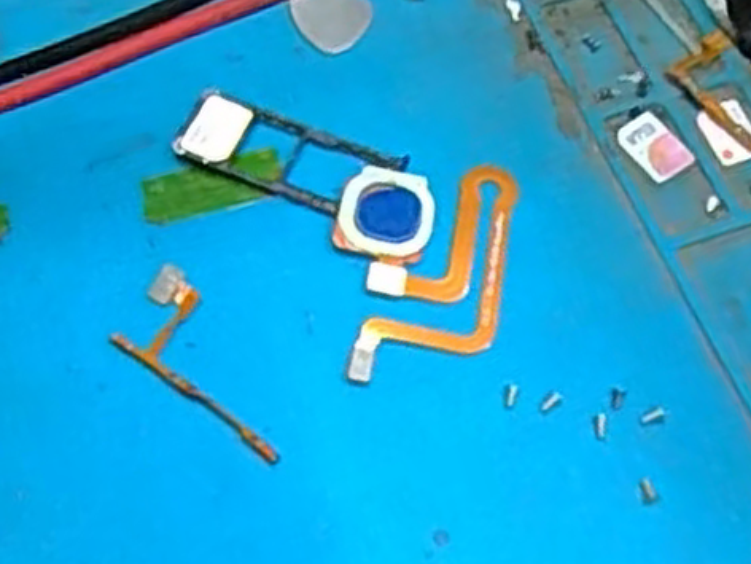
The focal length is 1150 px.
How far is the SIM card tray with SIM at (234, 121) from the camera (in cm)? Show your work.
Edge pixels: (194, 106), (411, 195)
Real size ≈ 4.1 cm
Apparent size = sqrt((411 - 194)^2 + (195 - 106)^2) = 235 px
Depth = focal length * real size / apparent size = 1150 * 4.1 / 235 = 20.1 cm
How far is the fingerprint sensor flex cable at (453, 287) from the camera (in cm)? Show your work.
Edge pixels: (506, 172), (346, 379)
Real size ≈ 4.3 cm
Apparent size = sqrt((506 - 346)^2 + (379 - 172)^2) = 262 px
Depth = focal length * real size / apparent size = 1150 * 4.3 / 262 = 18.9 cm
